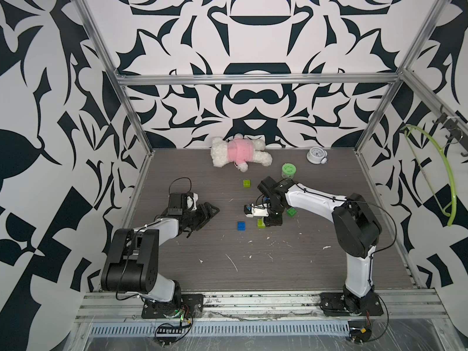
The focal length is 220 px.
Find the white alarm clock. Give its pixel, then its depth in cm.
(315, 155), 115.9 cm
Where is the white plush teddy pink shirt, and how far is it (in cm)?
(240, 151), 109.6 cm
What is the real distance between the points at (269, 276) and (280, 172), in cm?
48.7
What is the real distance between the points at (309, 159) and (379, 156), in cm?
33.8
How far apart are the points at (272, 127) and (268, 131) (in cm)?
3.5
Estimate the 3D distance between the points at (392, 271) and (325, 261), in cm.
25.3
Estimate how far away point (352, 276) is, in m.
0.62
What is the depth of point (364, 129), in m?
1.18
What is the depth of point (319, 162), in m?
1.16
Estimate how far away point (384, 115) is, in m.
1.07
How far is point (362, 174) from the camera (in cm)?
113.0
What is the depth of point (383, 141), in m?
1.07
